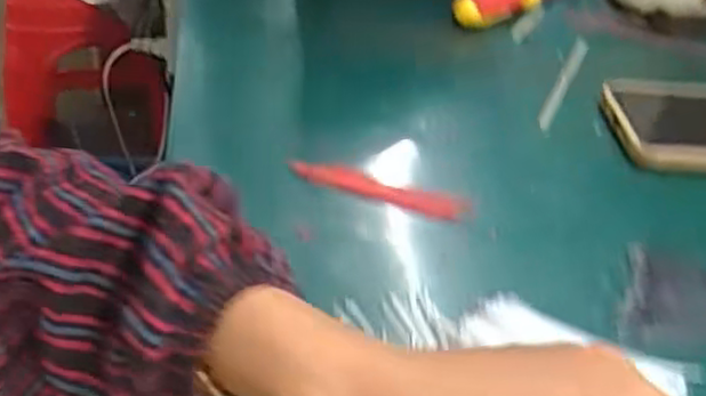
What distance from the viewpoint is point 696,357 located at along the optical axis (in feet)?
1.249

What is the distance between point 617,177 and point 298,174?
0.190 metres

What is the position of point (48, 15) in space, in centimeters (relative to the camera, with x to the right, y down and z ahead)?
(-49.9, -29.9, 120.2)

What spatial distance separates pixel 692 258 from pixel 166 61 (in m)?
0.489

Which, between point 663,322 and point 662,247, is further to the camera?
point 662,247

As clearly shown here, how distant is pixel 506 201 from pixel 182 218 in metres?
0.241

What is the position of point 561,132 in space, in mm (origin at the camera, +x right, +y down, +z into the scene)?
(129, -42, 507)

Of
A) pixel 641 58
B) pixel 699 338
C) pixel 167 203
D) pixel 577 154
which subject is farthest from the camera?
pixel 641 58

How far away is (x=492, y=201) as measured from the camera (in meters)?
0.443

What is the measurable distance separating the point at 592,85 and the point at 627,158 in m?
0.081

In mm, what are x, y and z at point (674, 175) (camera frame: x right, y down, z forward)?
(189, -15, 488)

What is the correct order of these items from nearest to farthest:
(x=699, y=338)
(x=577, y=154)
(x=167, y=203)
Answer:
(x=167, y=203)
(x=699, y=338)
(x=577, y=154)

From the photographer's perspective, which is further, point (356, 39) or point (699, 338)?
point (356, 39)

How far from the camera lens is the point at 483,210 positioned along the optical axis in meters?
0.439

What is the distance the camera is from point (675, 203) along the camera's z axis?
18.33 inches

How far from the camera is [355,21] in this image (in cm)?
65.3

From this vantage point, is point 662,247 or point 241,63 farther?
point 241,63

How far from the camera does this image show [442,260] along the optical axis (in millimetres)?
416

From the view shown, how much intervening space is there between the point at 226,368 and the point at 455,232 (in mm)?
212

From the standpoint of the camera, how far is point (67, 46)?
1232 millimetres

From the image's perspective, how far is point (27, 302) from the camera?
10.58 inches

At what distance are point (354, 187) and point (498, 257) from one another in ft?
0.284

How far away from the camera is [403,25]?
2.109 ft
